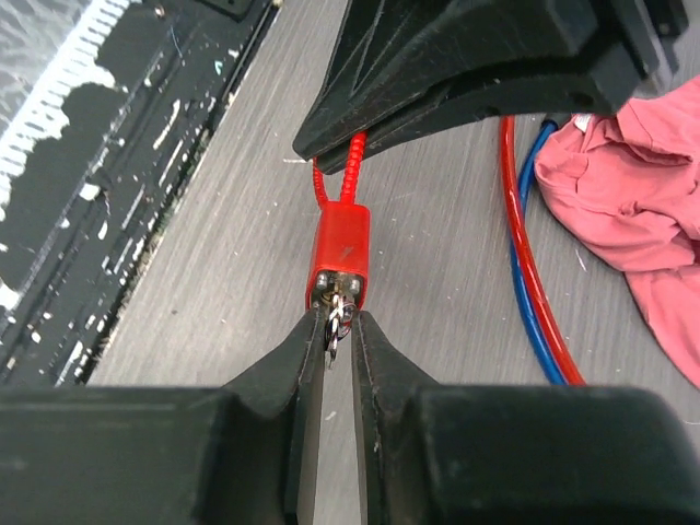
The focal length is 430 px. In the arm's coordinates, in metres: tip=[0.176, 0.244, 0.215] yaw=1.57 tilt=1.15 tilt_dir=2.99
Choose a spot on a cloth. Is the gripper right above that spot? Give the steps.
Cloth: at (618, 177)
Where the gripper would land: (263, 352)
Gap right in the image ≈ 0.368 m
Gap up in the image ≈ 0.187 m
Image right, in the arm's axes = (cos(yaw), sin(yaw)) = (cos(1.57), sin(1.57)) = (0.001, 1.000)
Image up, in the arm's axes = (-sin(yaw), cos(yaw)) = (-1.000, 0.001)
Move = gap right × image right + gap up × image up = 0.368 × (0.001, 1.000) + 0.187 × (-1.000, 0.001) = (-0.187, 0.368) m
New position = tip + move = (0.176, 0.244) + (-0.187, 0.368) = (-0.011, 0.612) m
Length of the move = √((-0.187)² + 0.368²) = 0.413 m
Lined up (within 0.02 m)? 0.413 ≥ 0.02, so no
